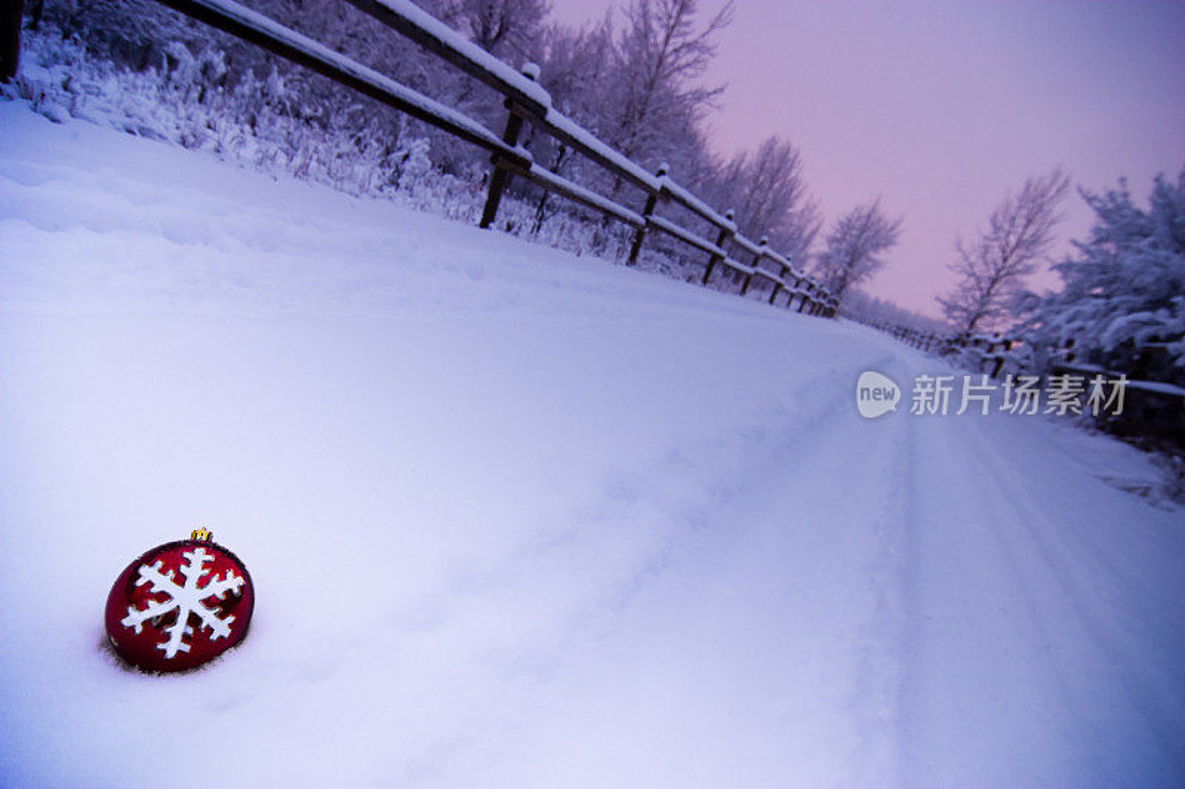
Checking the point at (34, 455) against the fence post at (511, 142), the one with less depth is the point at (34, 455).
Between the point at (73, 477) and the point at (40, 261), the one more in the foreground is the point at (73, 477).
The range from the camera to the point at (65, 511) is 1.17 m.
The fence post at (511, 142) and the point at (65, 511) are 3.09 m apart.
